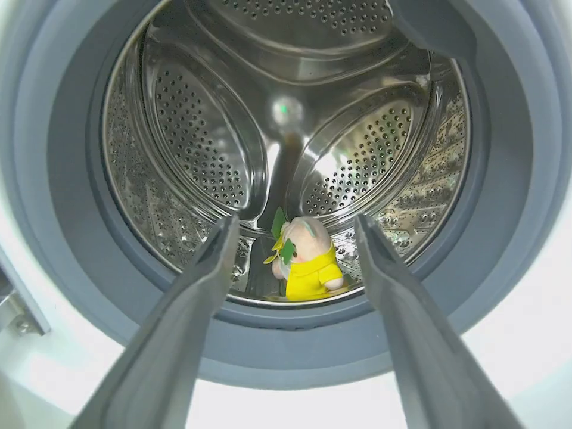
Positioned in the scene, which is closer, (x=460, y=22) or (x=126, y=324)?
(x=460, y=22)

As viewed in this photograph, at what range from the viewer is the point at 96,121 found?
22.5cm

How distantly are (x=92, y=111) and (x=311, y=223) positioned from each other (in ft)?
0.87

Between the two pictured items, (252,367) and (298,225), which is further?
(298,225)

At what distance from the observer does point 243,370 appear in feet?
0.84

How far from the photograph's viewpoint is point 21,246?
191 mm

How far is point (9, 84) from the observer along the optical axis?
0.14 meters

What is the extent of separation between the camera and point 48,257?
0.19 meters

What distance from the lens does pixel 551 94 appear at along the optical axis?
137mm

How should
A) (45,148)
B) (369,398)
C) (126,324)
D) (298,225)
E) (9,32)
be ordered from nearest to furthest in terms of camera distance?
(9,32), (45,148), (126,324), (369,398), (298,225)

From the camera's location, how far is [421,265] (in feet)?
0.89

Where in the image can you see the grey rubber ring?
(518, 179)

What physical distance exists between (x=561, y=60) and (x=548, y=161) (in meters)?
0.05

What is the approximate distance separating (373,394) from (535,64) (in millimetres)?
285

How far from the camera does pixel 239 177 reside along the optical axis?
0.60 m

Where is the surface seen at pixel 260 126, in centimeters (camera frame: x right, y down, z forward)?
(-5.0, -16.5, 54.6)

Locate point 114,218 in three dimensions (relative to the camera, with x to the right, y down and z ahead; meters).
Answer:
(-0.149, 0.004, 0.257)

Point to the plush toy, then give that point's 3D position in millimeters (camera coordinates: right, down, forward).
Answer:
(307, 261), at (26, 61, 379)

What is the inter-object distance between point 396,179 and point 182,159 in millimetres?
428
